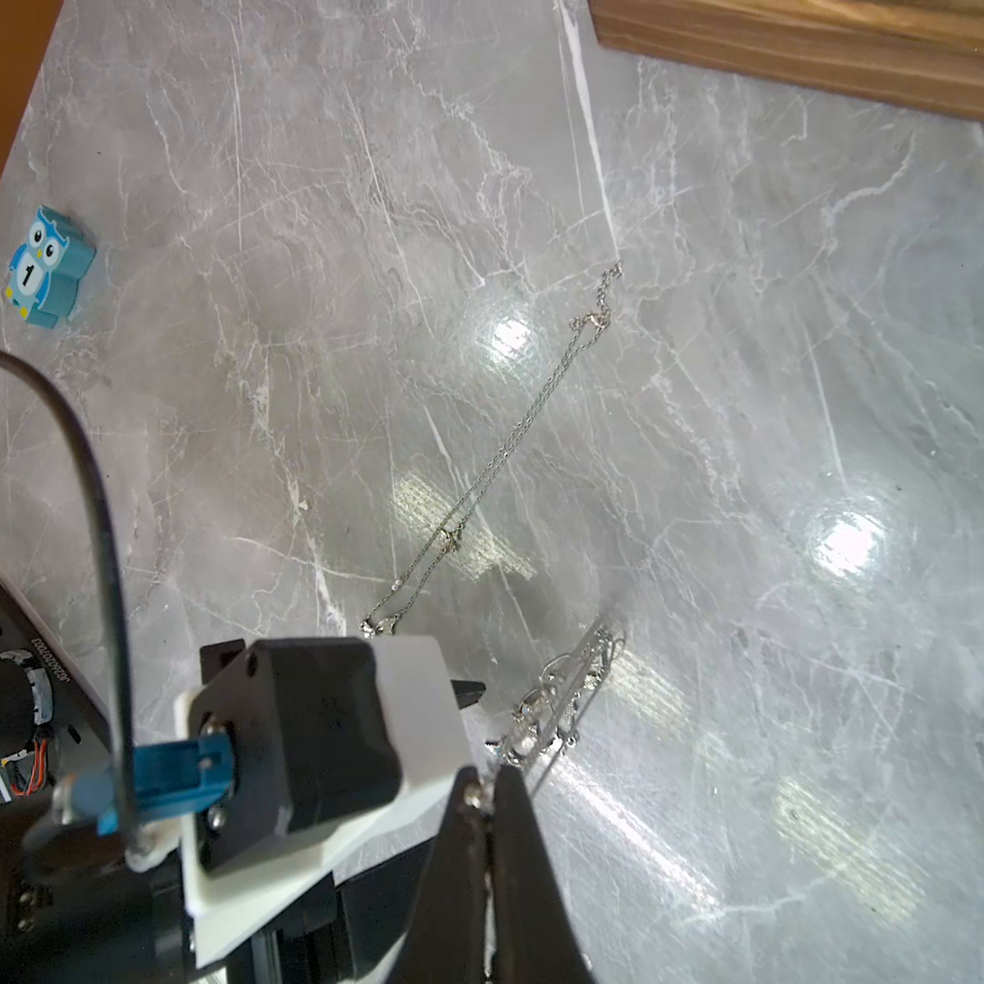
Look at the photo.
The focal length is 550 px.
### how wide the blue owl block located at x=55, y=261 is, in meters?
0.056 m

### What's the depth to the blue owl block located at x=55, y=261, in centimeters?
39.0 cm

